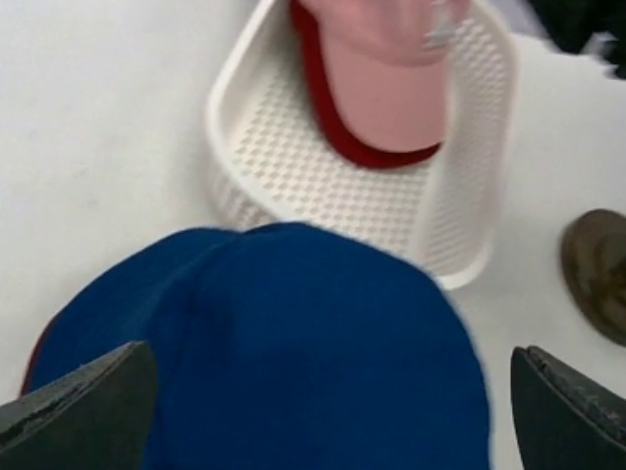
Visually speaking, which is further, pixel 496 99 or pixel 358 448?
pixel 496 99

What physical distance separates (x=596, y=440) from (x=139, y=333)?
7.54 inches

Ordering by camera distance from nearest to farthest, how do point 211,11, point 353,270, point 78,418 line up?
point 78,418
point 353,270
point 211,11

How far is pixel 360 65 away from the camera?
561 mm

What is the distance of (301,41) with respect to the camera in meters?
0.566

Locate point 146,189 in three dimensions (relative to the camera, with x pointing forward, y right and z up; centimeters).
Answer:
(51.1, -12.3, 3.4)

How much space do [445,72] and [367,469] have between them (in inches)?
17.88

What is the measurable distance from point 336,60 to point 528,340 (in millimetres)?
304

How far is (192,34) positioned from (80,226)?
0.217 metres

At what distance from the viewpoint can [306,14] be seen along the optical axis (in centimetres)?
55.6

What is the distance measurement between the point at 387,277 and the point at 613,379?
0.459 metres

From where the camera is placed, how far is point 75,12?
1.835ft

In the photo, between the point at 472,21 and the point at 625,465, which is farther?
the point at 472,21

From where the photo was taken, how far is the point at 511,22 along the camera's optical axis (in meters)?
0.814

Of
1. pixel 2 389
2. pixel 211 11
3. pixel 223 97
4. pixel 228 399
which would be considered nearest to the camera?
pixel 228 399

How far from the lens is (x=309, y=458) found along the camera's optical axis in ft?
0.719

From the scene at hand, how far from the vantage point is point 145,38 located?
1.892 feet

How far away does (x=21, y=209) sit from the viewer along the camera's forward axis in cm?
46.5

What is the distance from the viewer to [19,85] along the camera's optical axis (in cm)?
50.8

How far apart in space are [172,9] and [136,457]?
53.4 centimetres

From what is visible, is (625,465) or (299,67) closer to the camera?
(625,465)

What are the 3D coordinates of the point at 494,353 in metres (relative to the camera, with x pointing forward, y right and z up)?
(0.578, 0.161, -0.105)

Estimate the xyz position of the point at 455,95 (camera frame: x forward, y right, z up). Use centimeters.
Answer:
(69.7, 14.9, 14.4)
